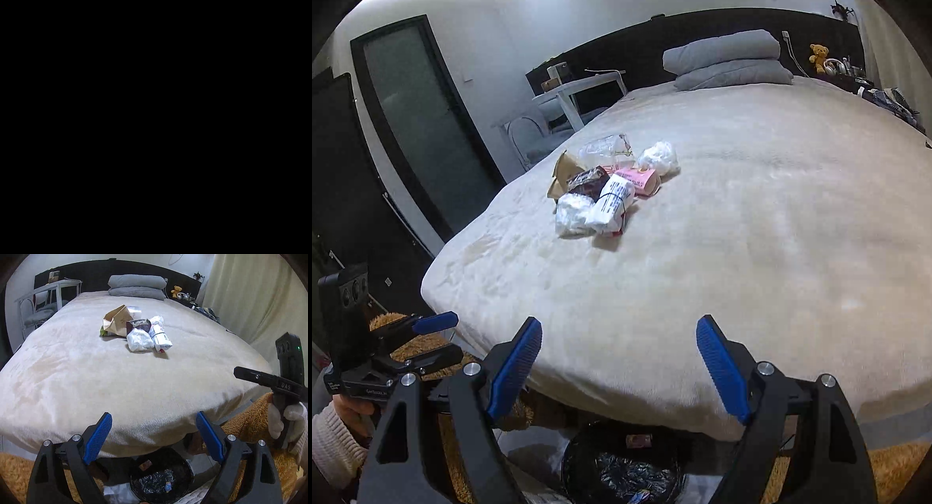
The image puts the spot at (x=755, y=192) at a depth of twenty-five centimetres.
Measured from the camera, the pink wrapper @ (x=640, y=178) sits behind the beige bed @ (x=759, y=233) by ten centimetres.
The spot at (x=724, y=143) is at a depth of thirty-six centimetres.
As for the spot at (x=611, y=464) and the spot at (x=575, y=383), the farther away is the spot at (x=611, y=464).
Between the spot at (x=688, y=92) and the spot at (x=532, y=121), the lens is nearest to the spot at (x=688, y=92).
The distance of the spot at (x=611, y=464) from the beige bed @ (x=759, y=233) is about fifty-nine centimetres.
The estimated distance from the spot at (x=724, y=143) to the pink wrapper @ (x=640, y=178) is eighteen centimetres.
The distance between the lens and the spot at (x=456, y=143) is one hundred twenty-nine centimetres.
